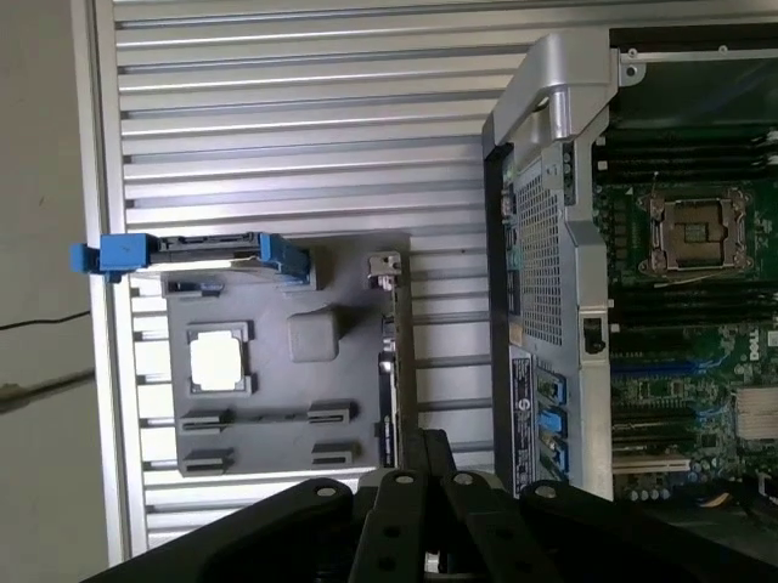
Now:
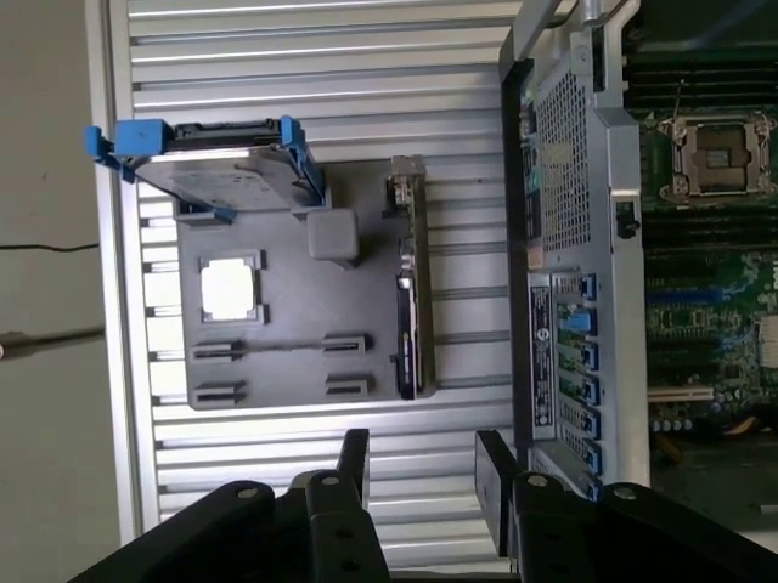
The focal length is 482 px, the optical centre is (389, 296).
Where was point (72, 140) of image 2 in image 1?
[69, 164]
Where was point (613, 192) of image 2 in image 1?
[581, 310]
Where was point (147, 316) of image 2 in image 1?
[138, 384]
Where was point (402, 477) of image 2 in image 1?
hidden
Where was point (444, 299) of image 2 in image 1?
[428, 367]
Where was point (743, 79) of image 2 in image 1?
[719, 156]
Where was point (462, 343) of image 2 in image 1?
[446, 410]
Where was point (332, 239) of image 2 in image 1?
[311, 345]
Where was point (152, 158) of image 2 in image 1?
[137, 270]
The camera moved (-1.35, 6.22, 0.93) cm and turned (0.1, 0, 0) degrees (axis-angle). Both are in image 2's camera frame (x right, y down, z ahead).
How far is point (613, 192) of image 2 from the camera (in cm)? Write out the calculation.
Match in image 1: (581, 310)
Lens distortion: small
Without the rotation = (581, 310) rotated by (-0.1, 0, 0) degrees = (581, 311)
Disparity in y = 311 - 192 = 119 px
Pixels from centre = 311 - 296 = 15 px
Depth = (focal length * move down - pixels from centre * move ahead) / disparity = (482 * 6.22 - 15 * 0.93) / 119 = (2998.04 - 13.95) / 119 = 2984.09 / 119 = 25.1 cm
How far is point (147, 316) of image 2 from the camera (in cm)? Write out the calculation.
Match in image 1: (138, 384)
Lens distortion: small
Without the rotation = (138, 384) rotated by (-0.1, 0, 0) degrees = (138, 385)
Disparity in y = 385 - 316 = 69 px
Pixels from centre = 385 - 296 = 89 px
Depth = (focal length * move down - pixels from centre * move ahead) / disparity = (482 * 6.22 - 89 * 0.93) / 69 = (2998.04 - 82.77) / 69 = 2915.27 / 69 = 42.3 cm
